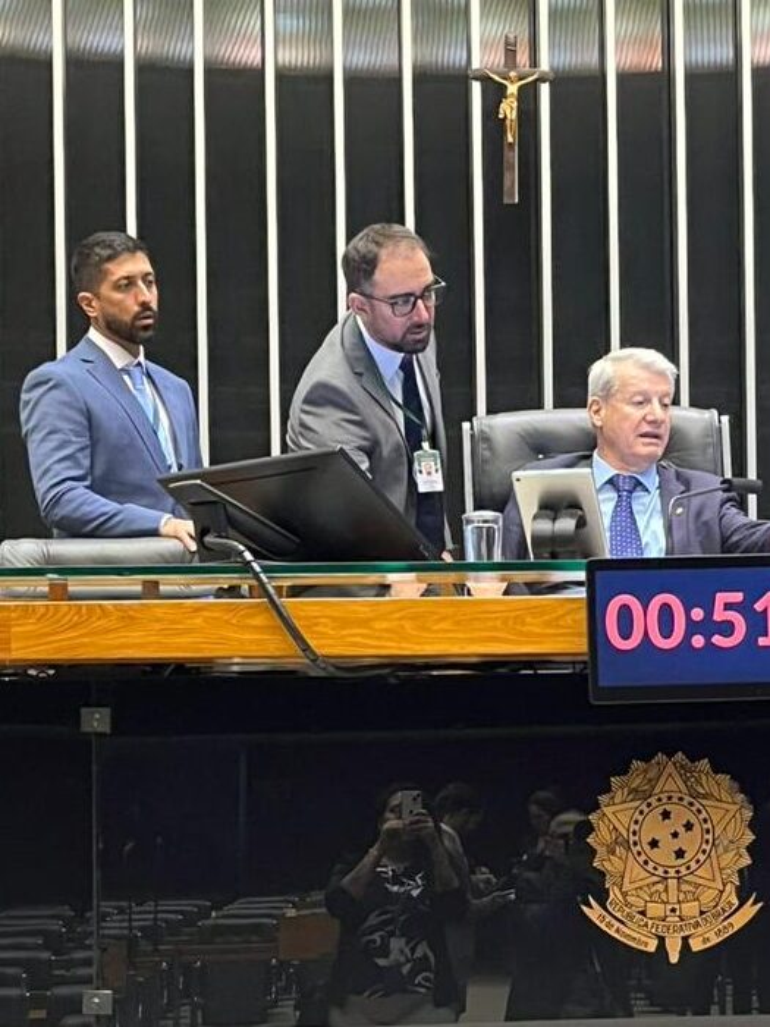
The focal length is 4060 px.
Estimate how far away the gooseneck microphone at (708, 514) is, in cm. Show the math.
Edge pixels: (663, 521), (769, 521)
Real span across the view ≈ 20.1 cm
Span in pixels = 769 − 663 = 106 px
Depth = focal length × real span / span in pixels = 4060 × 20.1 / 106 = 769.9 cm
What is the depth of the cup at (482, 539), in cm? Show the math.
Edge pixels: (481, 510), (481, 562)
Real span across the view ≈ 6.6 cm
Span in pixels = 562 − 510 = 52 px
Depth = focal length × real span / span in pixels = 4060 × 6.6 / 52 = 515.3 cm
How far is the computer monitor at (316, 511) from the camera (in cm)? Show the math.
Edge pixels: (162, 480), (435, 558)
Real span across the view ≈ 31.8 cm
Span in pixels = √((435 − 162)² + (558 − 480)²) = 284 px
Depth = focal length × real span / span in pixels = 4060 × 31.8 / 284 = 454.6 cm
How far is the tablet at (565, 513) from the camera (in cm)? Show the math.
Edge pixels: (518, 512), (600, 512)
Real span across the view ≈ 11.5 cm
Span in pixels = 600 − 518 = 82 px
Depth = focal length × real span / span in pixels = 4060 × 11.5 / 82 = 569.4 cm
